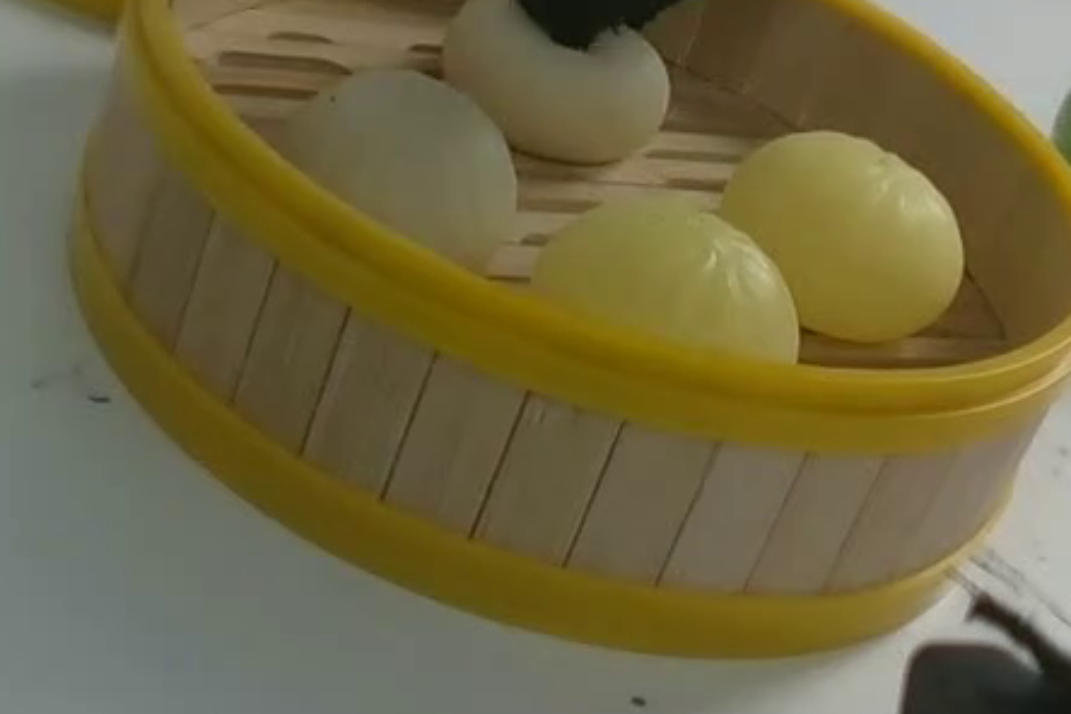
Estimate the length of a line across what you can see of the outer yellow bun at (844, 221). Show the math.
Physical size ≈ 5.3 cm
Endpoints: (780, 138), (925, 324)
Size in the image = √((925 - 780)² + (324 - 138)²) = 236 px
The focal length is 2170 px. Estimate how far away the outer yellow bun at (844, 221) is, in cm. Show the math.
Depth = focal length × physical size / size in the image = 2170 × 5.3 / 236 = 48.7 cm
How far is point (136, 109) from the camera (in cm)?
44.7
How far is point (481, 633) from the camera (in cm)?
42.0
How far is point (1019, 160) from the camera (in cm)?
52.3
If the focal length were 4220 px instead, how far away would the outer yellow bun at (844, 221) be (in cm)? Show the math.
Depth = focal length × physical size / size in the image = 4220 × 5.3 / 236 = 94.8 cm
